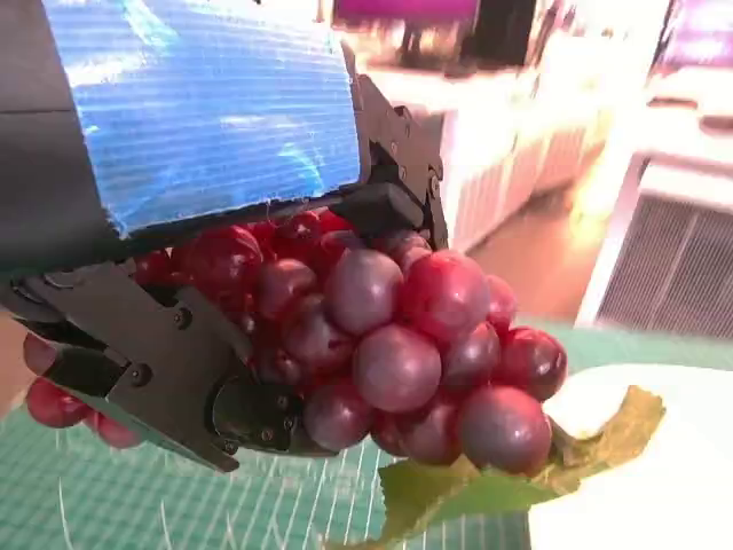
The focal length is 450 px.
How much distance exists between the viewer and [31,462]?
0.24 metres

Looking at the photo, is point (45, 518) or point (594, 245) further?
point (594, 245)

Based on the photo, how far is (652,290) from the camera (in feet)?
4.59

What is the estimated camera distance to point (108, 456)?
0.819 feet

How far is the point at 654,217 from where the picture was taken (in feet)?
4.21

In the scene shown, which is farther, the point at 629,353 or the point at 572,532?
the point at 629,353

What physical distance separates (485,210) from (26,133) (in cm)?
219.6

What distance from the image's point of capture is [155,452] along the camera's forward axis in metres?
0.25

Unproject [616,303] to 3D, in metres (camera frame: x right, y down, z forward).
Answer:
(0.823, 0.082, 1.458)

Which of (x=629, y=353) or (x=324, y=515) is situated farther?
(x=629, y=353)

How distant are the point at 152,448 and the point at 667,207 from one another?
1435mm

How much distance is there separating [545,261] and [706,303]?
905mm

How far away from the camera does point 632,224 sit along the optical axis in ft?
4.22

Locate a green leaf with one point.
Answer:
(504, 482)

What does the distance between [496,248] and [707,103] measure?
1247 millimetres

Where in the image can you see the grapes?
(389,332)

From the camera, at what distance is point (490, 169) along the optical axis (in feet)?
6.54

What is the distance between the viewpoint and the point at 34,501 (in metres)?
0.23

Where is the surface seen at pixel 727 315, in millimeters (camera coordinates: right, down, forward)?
(1082, 113, 1326)
